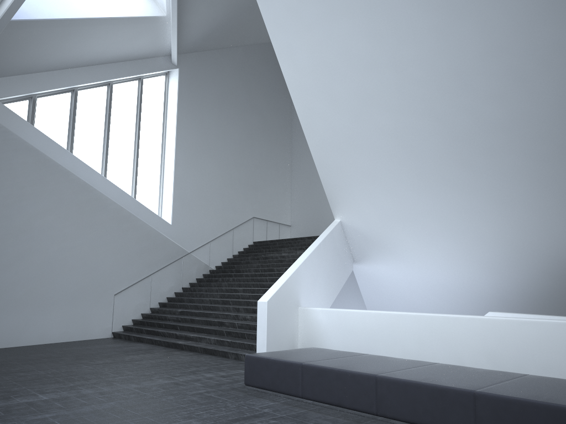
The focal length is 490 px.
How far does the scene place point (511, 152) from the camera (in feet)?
31.2

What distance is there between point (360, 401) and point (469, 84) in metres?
6.15

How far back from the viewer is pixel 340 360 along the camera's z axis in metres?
6.66

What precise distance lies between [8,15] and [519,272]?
42.0 feet

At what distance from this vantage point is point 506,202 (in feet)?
34.6

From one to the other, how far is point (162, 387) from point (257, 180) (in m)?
15.5

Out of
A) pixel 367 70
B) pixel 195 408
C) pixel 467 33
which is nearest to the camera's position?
pixel 195 408

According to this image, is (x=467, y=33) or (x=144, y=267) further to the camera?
(x=144, y=267)

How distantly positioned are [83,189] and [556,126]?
1203 centimetres

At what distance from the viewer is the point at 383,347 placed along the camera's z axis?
32.5ft

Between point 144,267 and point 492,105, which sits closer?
point 492,105

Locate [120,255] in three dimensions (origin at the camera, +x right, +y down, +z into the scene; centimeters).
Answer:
(-505, 137, 1527)

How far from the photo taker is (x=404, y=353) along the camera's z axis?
954 centimetres

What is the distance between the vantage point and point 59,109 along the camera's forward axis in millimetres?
14424

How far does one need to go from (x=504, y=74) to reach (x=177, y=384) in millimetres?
7485

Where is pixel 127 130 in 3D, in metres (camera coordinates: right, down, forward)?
(-5.28, -2.79, 16.65)

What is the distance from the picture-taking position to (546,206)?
32.6 ft

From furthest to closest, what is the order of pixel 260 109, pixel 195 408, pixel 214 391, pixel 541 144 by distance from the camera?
pixel 260 109 → pixel 541 144 → pixel 214 391 → pixel 195 408

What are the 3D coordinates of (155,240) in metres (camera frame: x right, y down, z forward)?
(-4.31, 0.96, 16.59)

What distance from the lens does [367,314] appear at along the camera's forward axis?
10.3m

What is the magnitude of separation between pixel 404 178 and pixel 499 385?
24.9ft

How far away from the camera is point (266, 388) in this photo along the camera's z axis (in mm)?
6771

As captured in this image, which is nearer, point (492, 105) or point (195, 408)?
point (195, 408)
